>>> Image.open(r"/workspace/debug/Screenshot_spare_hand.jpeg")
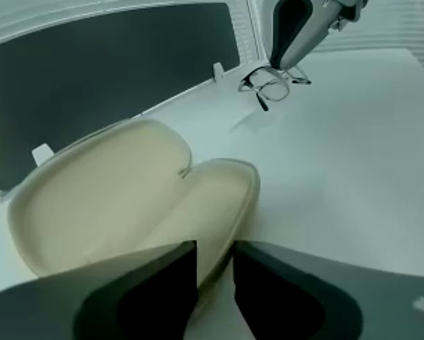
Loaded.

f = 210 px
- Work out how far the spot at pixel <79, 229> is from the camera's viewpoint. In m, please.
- approximately 0.146 m
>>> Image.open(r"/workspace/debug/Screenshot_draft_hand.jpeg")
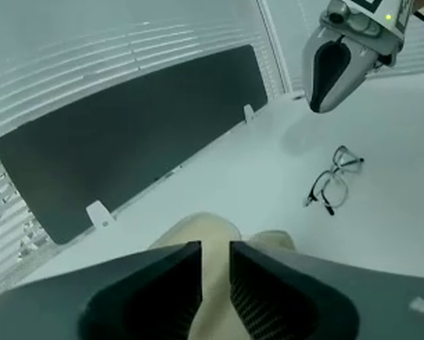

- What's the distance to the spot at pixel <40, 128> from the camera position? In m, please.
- approximately 0.325 m
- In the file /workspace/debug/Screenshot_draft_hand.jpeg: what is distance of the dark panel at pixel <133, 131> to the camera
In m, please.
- approximately 0.456 m
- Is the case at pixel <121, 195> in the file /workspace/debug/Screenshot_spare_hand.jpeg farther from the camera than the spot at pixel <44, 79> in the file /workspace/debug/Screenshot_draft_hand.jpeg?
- nope
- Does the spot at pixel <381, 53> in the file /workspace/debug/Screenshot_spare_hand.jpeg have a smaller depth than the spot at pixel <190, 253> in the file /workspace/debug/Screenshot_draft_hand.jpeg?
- nope
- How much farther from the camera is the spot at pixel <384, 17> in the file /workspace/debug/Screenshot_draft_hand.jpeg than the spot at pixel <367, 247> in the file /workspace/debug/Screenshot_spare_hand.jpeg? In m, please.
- 0.028 m
